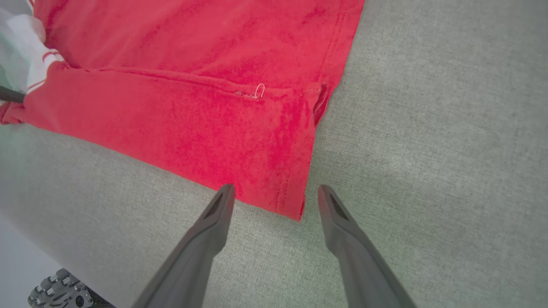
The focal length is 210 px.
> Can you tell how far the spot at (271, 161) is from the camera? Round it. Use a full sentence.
The picture puts the spot at (271, 161) at a depth of 7 inches.
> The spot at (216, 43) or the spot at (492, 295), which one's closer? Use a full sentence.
Of the spot at (492, 295) and the spot at (216, 43), the lower depth value goes to the spot at (492, 295).
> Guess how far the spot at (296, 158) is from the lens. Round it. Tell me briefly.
The scene depth at the spot at (296, 158) is 6 inches.
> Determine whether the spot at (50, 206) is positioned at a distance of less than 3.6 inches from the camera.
No
